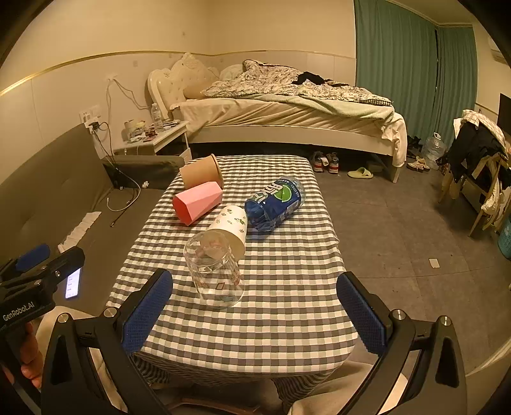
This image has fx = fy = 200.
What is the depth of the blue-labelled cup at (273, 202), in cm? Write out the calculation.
Actual size ≈ 6.7 cm
Edge pixels: (262, 189), (286, 218)
Apparent size = √((286 - 262)² + (218 - 189)²) = 38 px
Depth = focal length × actual size / apparent size = 200 × 6.7 / 38 = 35.3 cm
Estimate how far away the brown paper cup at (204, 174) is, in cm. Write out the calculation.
Actual size ≈ 8.8 cm
Edge pixels: (182, 180), (220, 170)
Apparent size = √((220 - 182)² + (180 - 170)²) = 39 px
Depth = focal length × actual size / apparent size = 200 × 8.8 / 39 = 45.1 cm
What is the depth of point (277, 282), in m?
0.283
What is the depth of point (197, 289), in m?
0.268
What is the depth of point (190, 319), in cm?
23.8
